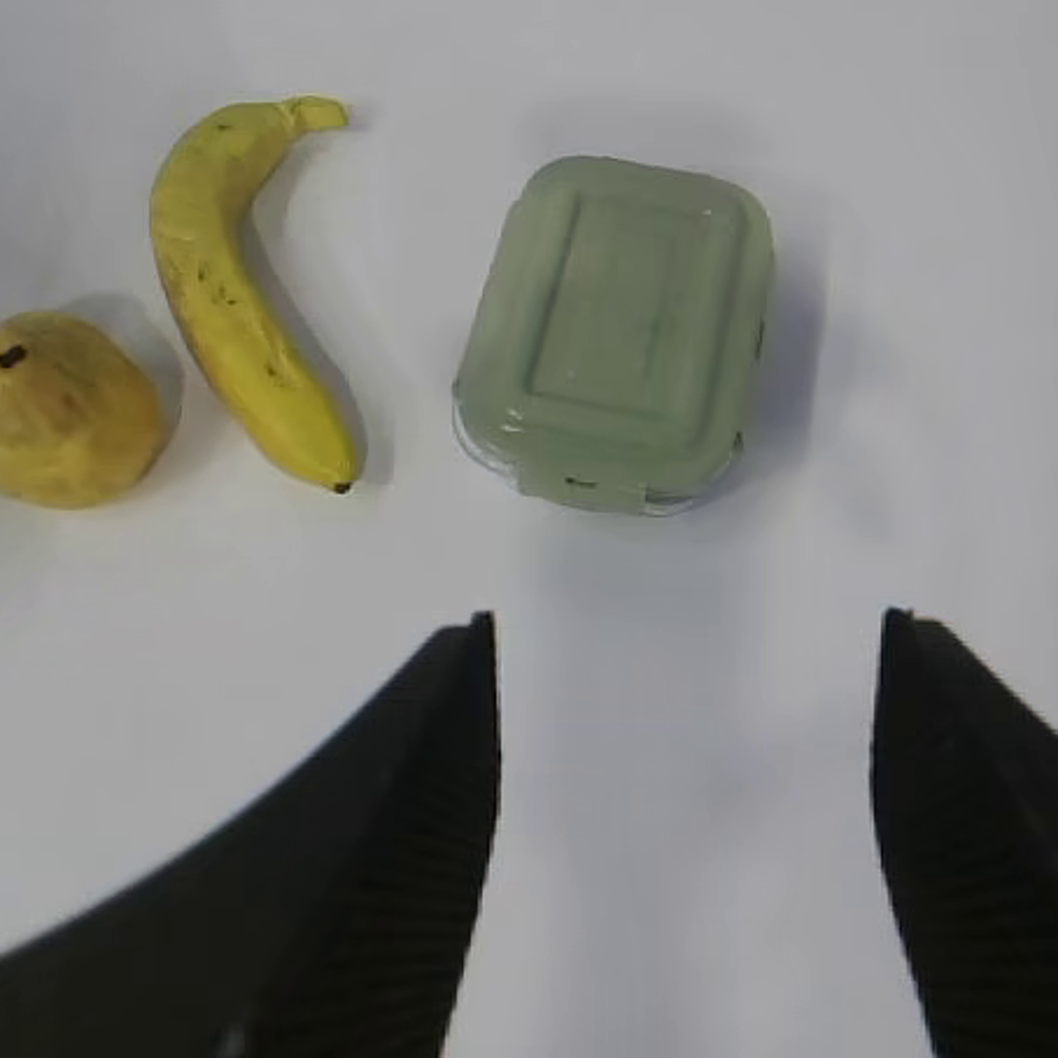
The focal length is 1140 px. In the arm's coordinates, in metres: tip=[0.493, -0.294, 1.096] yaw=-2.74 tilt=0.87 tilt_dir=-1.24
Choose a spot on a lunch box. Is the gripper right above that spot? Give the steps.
Lunch box: at (616, 325)
Spot straight below the gripper: (604, 903)
Gap right in the image ≈ 0.000 m
Gap up in the image ≈ 0.192 m
Image right, in the arm's axes = (cos(yaw), sin(yaw)) = (cos(-2.74), sin(-2.74)) = (-0.920, -0.391)
Image up, in the arm's axes = (-sin(yaw), cos(yaw)) = (0.391, -0.920)
Move = gap right · image right + gap up · image up = 0.000 · (-0.920, -0.391) + 0.192 · (0.391, -0.920) = (0.075, -0.177) m
Goal = tip + move = (0.493, -0.294) + (0.075, -0.177) = (0.568, -0.471) m
Distance to move = √(0.075² + (-0.177)²) = 0.192 m
Lined up (within 0.02 m)? 0.192 ≥ 0.02, so no
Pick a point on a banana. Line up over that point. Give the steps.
Banana: at (248, 283)
Spot straight below the gripper: (604, 903)
Gap right in the image ≈ -0.141 m
Gap up in the image ≈ 0.224 m
Image right, in the arm's axes = (cos(yaw), sin(yaw)) = (cos(-2.74), sin(-2.74)) = (-0.920, -0.391)
Image up, in the arm's axes = (-sin(yaw), cos(yaw)) = (0.391, -0.920)
Move = gap right · image right + gap up · image up = -0.141 · (-0.920, -0.391) + 0.224 · (0.391, -0.920) = (0.217, -0.151) m
Goal = tip + move = (0.493, -0.294) + (0.217, -0.151) = (0.710, -0.445) m
Distance to move = √(0.217² + (-0.151)²) = 0.264 m
Lined up to begin with (within 0.02 m)? 0.264 ≥ 0.02, so no
